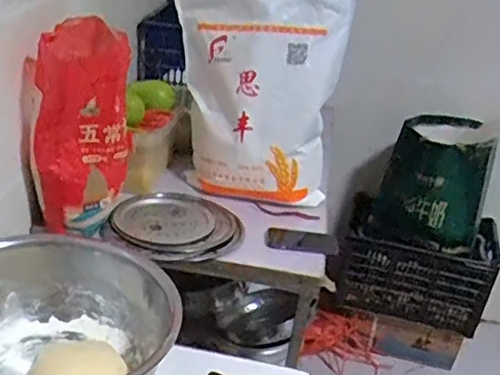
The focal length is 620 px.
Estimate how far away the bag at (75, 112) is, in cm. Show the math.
Endpoints: (86, 15), (83, 234)
Real size: about 43.1 cm
Size in the image = sqrt((86 - 83)^2 + (234 - 15)^2) = 219 px
Depth = focal length * real size / size in the image = 620 * 43.1 / 219 = 122.0 cm
